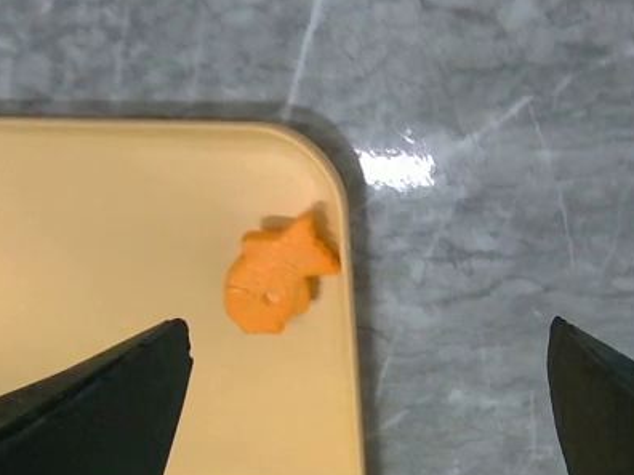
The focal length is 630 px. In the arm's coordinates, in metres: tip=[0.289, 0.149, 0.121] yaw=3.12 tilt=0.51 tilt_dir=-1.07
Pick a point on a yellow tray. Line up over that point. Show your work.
Yellow tray: pixel (31, 242)
Spot straight below the gripper: (451, 191)
Offset right in the picture ≈ -0.207 m
Offset up in the picture ≈ -0.042 m
Picture right, in the arm's axes = (cos(yaw), sin(yaw)) = (cos(3.12), sin(3.12)) = (-1.000, 0.022)
Picture up, in the arm's axes = (-sin(yaw), cos(yaw)) = (-0.022, -1.000)
Move = offset right × picture right + offset up × picture up = -0.207 × (-1.000, 0.022) + (-0.042) × (-0.022, -1.000) = (0.208, 0.037) m
Goal = tip + move = (0.289, 0.149) + (0.208, 0.037) = (0.497, 0.186) m
Length of the move = √(0.208² + 0.037²) = 0.211 m
Lined up before moving (within 0.02 m)? 0.211 ≥ 0.02, so no
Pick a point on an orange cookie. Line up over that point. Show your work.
Orange cookie: pixel (266, 282)
Spot straight below the gripper: (451, 191)
Offset right in the picture ≈ -0.072 m
Offset up in the picture ≈ -0.040 m
Picture right, in the arm's axes = (cos(yaw), sin(yaw)) = (cos(3.12), sin(3.12)) = (-1.000, 0.022)
Picture up, in the arm's axes = (-sin(yaw), cos(yaw)) = (-0.022, -1.000)
Move = offset right × picture right + offset up × picture up = -0.072 × (-1.000, 0.022) + (-0.040) × (-0.022, -1.000) = (0.073, 0.038) m
Goal = tip + move = (0.289, 0.149) + (0.073, 0.038) = (0.362, 0.187) m
Length of the move = √(0.073² + 0.038²) = 0.082 m
Lined up before moving (within 0.02 m)? 0.082 ≥ 0.02, so no
